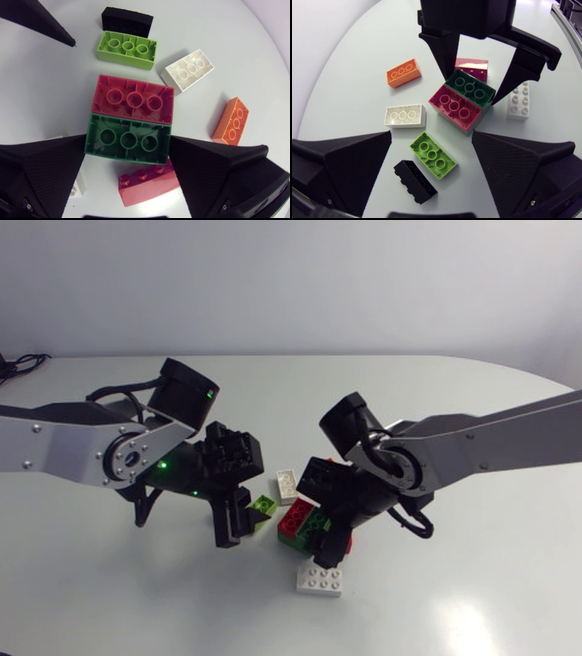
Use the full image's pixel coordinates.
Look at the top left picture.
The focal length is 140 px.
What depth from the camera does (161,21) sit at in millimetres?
183

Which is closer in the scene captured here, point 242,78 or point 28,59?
point 28,59

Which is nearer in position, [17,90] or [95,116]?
[95,116]

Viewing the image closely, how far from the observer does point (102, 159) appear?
13.0 centimetres

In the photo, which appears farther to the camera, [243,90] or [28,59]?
[243,90]

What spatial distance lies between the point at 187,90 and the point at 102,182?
14.3 cm

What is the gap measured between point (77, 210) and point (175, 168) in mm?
120

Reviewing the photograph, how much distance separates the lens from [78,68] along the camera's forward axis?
0.144 m

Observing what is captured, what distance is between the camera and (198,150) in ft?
0.240

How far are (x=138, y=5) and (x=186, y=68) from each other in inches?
5.68

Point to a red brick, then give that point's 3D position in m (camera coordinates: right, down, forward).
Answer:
[134,98], at (-0.009, -0.008, 0.112)

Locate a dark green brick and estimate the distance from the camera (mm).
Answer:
(129, 139), 105 mm

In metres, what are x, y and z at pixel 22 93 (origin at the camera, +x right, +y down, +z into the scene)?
(-0.154, -0.018, 0.123)

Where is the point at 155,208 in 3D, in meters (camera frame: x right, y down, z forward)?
(0.016, 0.113, 0.128)

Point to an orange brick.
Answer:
(231, 121)

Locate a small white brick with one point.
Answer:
[188,69]

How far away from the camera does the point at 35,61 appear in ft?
0.441

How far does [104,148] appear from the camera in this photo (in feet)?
0.338

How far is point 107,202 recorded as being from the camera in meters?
0.120

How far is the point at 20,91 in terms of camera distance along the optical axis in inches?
4.83
